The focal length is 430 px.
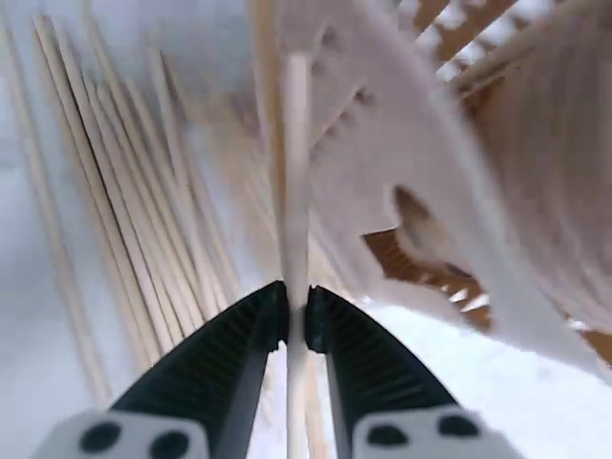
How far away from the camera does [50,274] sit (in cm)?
20.9

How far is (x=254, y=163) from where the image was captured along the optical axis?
22.5 cm

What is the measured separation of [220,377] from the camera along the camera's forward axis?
0.09 meters

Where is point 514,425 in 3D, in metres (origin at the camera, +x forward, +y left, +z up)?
(0.254, -0.117, -0.115)

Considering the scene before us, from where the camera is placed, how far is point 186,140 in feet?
0.71

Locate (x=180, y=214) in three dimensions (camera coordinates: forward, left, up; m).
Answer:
(0.218, 0.068, 0.008)

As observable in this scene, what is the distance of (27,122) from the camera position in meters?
0.21

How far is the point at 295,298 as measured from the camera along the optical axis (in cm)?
12.9

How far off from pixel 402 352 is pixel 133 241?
0.16 metres

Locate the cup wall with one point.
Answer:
[555, 191]

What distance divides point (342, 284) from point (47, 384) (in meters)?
0.15

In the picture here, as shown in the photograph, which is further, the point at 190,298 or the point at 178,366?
the point at 190,298

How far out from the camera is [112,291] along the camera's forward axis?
0.21 meters

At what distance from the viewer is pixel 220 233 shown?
0.22 metres

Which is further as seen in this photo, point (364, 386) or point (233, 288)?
point (233, 288)

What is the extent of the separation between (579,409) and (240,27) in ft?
0.98

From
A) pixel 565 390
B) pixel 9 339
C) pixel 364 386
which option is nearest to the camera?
pixel 364 386

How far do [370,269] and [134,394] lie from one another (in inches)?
5.03
